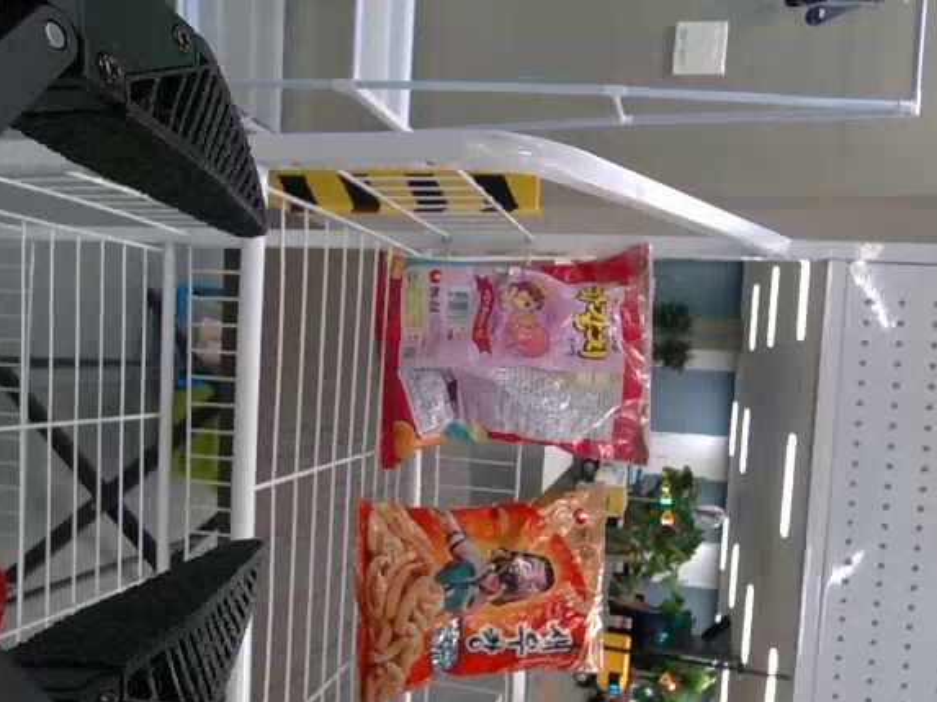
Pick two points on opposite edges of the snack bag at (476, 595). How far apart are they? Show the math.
Real span ≈ 19.9 cm
Opposite edges: (359, 604), (601, 587)
Apparent span = sqrt((601 - 359)^2 + (604 - 587)^2) = 243 px
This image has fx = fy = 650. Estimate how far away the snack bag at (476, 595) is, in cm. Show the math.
Depth = focal length * real span / apparent span = 650 * 19.9 / 243 = 53.2 cm
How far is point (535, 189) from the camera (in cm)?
157.3
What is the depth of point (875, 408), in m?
0.51
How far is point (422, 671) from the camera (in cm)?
51.0
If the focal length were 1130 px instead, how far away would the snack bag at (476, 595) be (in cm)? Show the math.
Depth = focal length * real span / apparent span = 1130 * 19.9 / 243 = 92.5 cm
